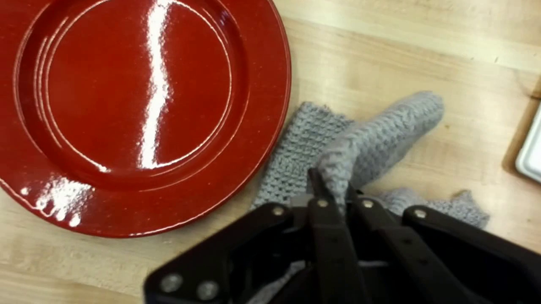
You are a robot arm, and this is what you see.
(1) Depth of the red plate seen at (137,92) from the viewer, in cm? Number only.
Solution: 26
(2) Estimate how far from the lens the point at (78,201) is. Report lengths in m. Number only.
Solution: 0.24
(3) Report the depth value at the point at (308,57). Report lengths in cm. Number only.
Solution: 28
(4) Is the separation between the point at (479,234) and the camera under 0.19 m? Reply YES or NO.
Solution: YES
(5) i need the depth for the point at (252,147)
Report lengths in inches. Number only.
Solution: 10
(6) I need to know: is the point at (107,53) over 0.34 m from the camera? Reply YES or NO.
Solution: NO
